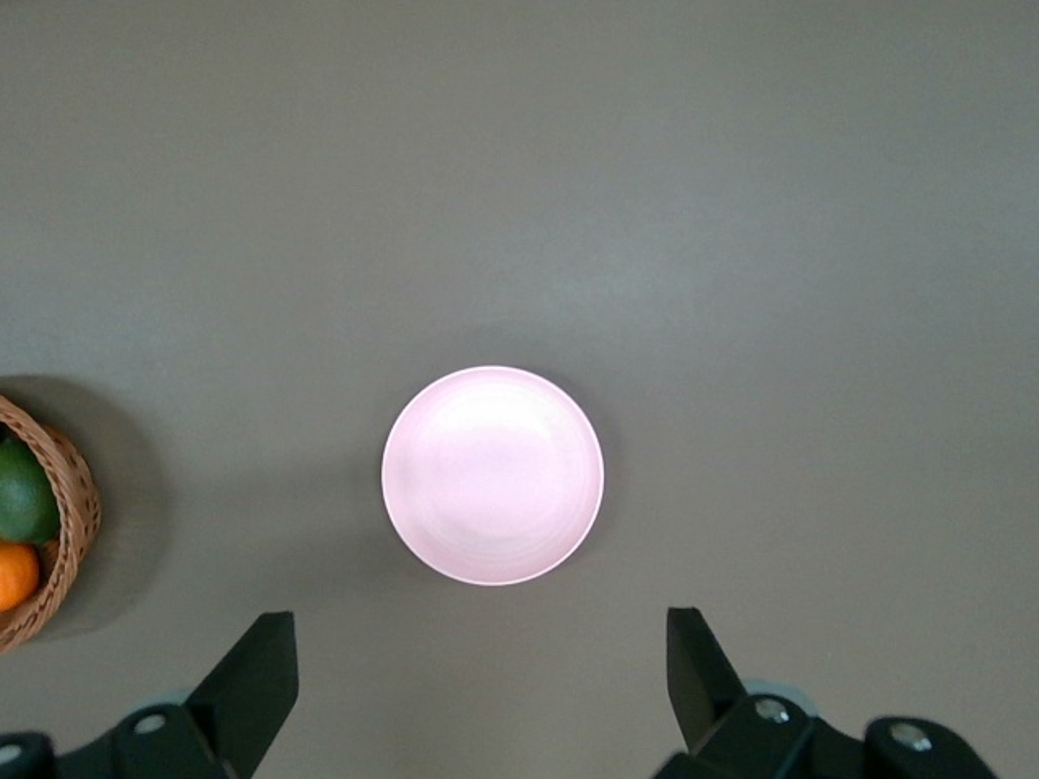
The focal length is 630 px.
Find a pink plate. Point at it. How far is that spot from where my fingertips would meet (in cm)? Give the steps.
Where the fingertips would meet: pixel (482, 620), depth ≈ 16.4 cm
Pink plate: pixel (492, 458), depth ≈ 57.8 cm
Ahead = object depth - fingertip depth = 57.8 - 16.4 = 41.4 cm
Right of the fingertips ≈ -1.7 cm
Down from the fingertips ≈ 0.1 cm
Straight-line distance = √(ahead² + right² + down²) = √(41.4² + (-1.7)² + 0.1²) = 41.4 cm
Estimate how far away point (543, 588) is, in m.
0.590
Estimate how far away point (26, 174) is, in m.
0.572
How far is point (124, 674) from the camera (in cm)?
59.9
